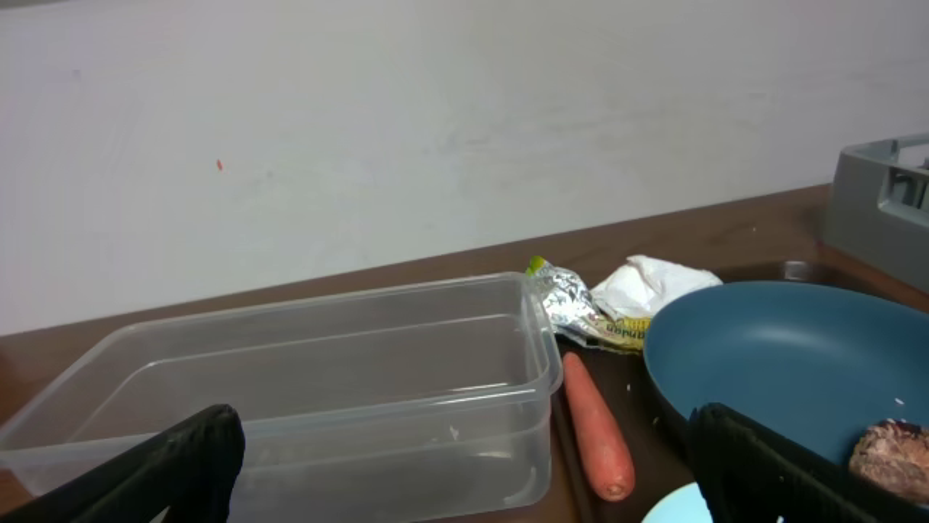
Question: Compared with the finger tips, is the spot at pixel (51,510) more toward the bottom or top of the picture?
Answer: bottom

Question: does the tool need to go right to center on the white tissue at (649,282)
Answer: yes

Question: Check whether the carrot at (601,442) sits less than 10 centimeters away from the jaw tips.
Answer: no

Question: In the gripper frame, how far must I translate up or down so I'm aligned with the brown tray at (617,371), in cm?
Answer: down by 17.0 centimeters

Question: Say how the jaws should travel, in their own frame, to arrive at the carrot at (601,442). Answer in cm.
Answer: right by 8.1 centimeters, down by 14.9 centimeters, forward by 13.5 centimeters

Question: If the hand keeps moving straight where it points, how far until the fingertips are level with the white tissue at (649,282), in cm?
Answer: 31.2 centimeters

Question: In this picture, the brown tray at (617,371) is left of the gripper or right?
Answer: right

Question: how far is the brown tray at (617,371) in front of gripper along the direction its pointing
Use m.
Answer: 0.227 meters

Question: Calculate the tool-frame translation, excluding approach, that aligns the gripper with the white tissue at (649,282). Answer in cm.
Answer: right by 16.8 centimeters, down by 13.6 centimeters

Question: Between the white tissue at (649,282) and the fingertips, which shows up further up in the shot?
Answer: the white tissue at (649,282)

